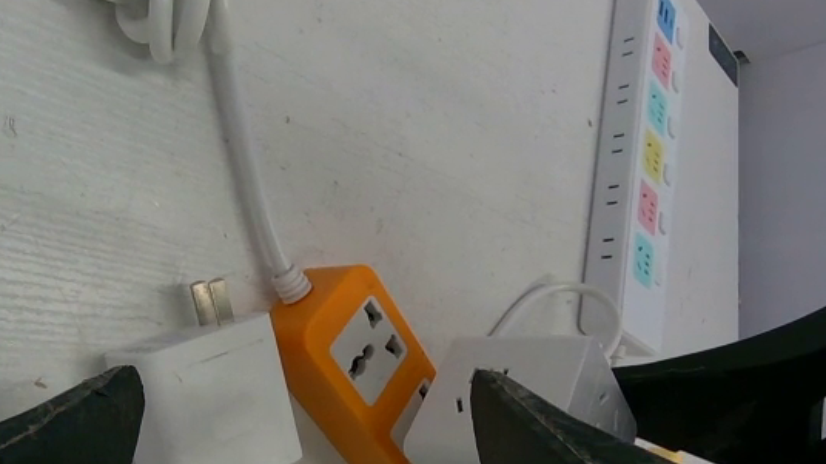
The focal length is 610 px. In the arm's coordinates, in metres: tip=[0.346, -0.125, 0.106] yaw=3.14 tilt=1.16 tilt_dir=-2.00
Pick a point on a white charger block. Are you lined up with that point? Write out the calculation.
White charger block: pixel (219, 429)
Going straight down, the gripper lands at: (184, 382)
Error right in the picture ≈ 0.014 m
Error up in the picture ≈ -0.016 m
Picture right, in the arm's axes = (cos(yaw), sin(yaw)) = (cos(3.14), sin(3.14)) = (-1.000, 0.002)
Picture up, in the arm's axes = (-sin(yaw), cos(yaw)) = (-0.002, -1.000)
Move = error right × picture right + error up × picture up = 0.014 × (-1.000, 0.002) + (-0.016) × (-0.002, -1.000) = (-0.014, 0.016) m
Target = tip + move = (0.346, -0.125) + (-0.014, 0.016) = (0.332, -0.109) m
Distance to move = √((-0.014)² + 0.016²) = 0.021 m
Lined up (within 0.02 m)? 0.021 ≥ 0.02, so no
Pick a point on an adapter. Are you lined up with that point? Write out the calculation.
Adapter: pixel (356, 364)
Going straight down, the gripper lands at: (184, 382)
Error right in the picture ≈ 0.081 m
Error up in the picture ≈ 0.007 m
Picture right, in the arm's axes = (cos(yaw), sin(yaw)) = (cos(3.14), sin(3.14)) = (-1.000, 0.002)
Picture up, in the arm's axes = (-sin(yaw), cos(yaw)) = (-0.002, -1.000)
Move = error right × picture right + error up × picture up = 0.081 × (-1.000, 0.002) + 0.007 × (-0.002, -1.000) = (-0.081, -0.007) m
Target = tip + move = (0.346, -0.125) + (-0.081, -0.007) = (0.265, -0.132) m
Distance to move = √((-0.081)² + (-0.007)²) = 0.081 m
Lined up (within 0.02 m)? 0.081 ≥ 0.02, so no
